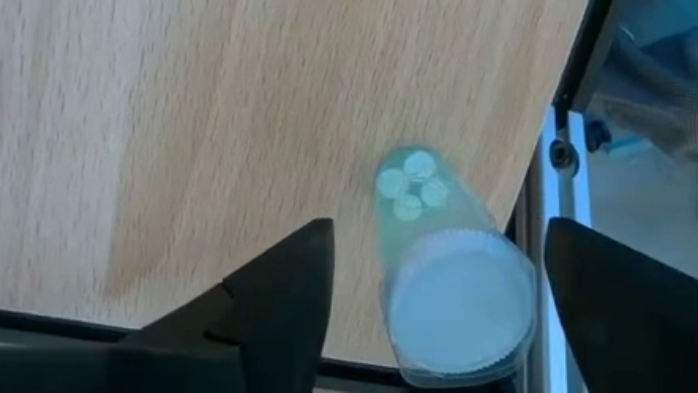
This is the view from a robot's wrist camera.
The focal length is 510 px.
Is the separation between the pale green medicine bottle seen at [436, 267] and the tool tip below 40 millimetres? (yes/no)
Yes.
